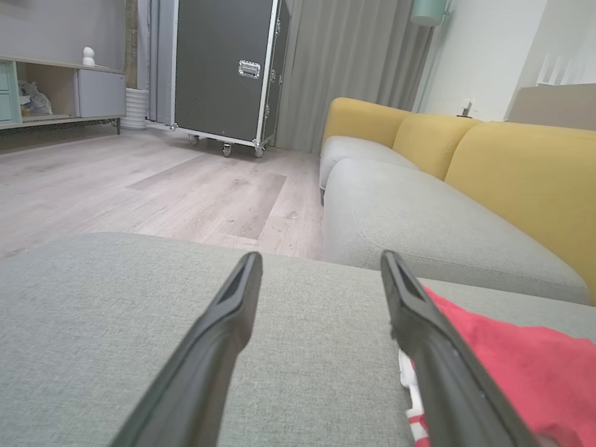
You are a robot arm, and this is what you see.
<question>How much distance separates the camera from the spot at (206,171)? Answer in m. Just the number.</question>
<answer>2.07</answer>
<question>Work out which of the black wheeled case near (226,67) and the garment near (542,379) is closer to the camera.</question>
<answer>garment</answer>
<question>Need to know if the spot at (346,123) is further from the camera than the spot at (359,79). (Y/N)</question>
<answer>N</answer>
<question>how far away is the spot at (491,316) from the camera in this shot
Answer in m. Just the number.</question>
<answer>0.33</answer>
<question>Range to the spot at (248,97)? Answer in m. Just the number.</question>
<answer>2.40</answer>
<question>What distance separates the spot at (64,396) from the camera? Answer in m. Just the number.</question>
<answer>0.18</answer>
